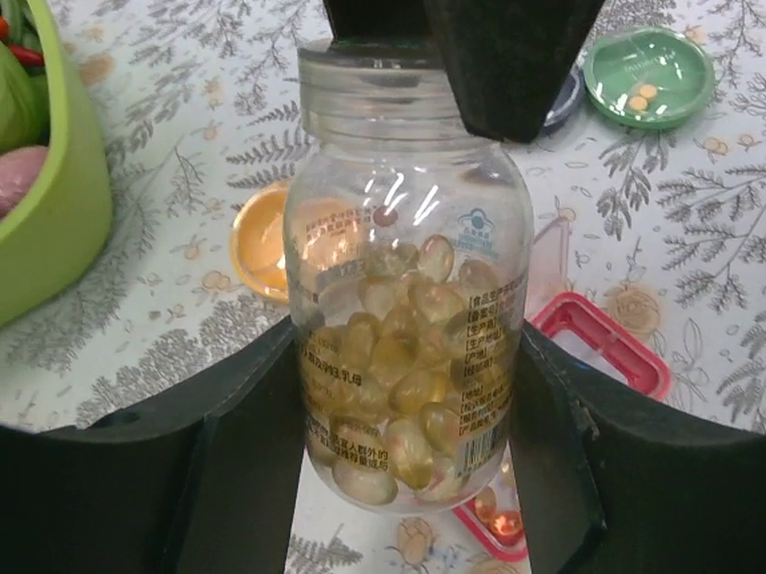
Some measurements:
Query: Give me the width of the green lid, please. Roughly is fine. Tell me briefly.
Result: Best guess: 7 cm.
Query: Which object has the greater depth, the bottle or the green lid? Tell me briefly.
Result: The green lid.
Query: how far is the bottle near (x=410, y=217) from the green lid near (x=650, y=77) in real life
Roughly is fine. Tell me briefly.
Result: Best guess: 29 cm.
